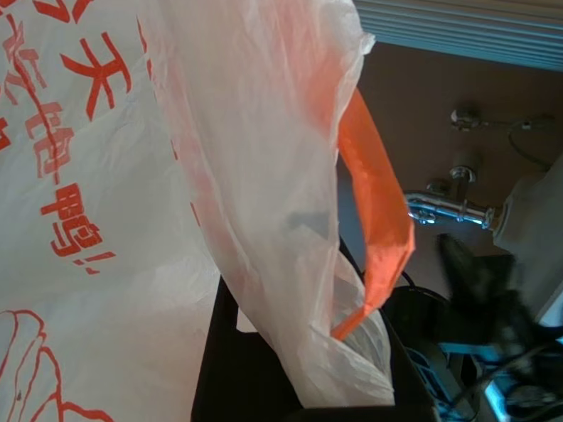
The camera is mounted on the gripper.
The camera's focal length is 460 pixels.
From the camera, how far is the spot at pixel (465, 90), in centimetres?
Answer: 89.1 centimetres
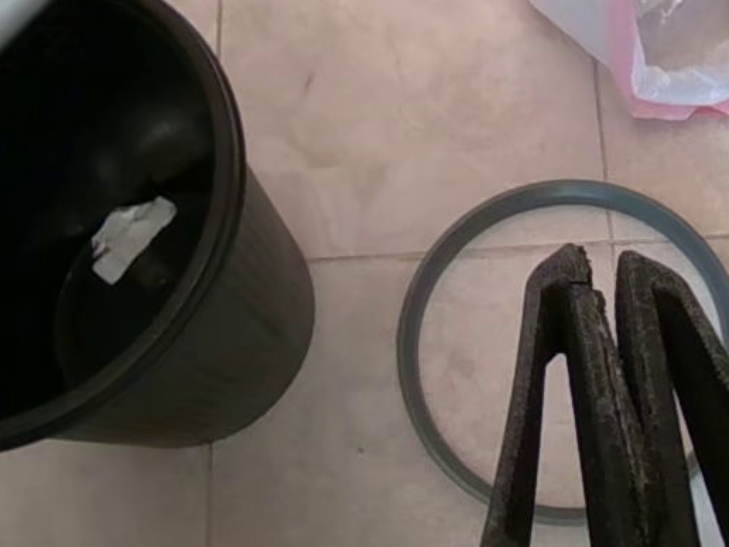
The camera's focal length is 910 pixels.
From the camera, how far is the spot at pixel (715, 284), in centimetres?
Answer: 64.1 centimetres
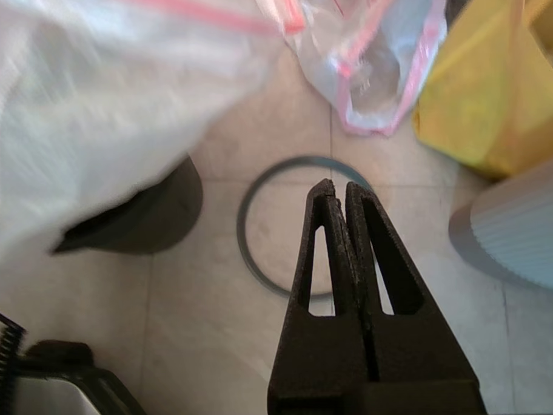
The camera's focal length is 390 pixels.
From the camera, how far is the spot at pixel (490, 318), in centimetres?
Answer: 66.5 centimetres
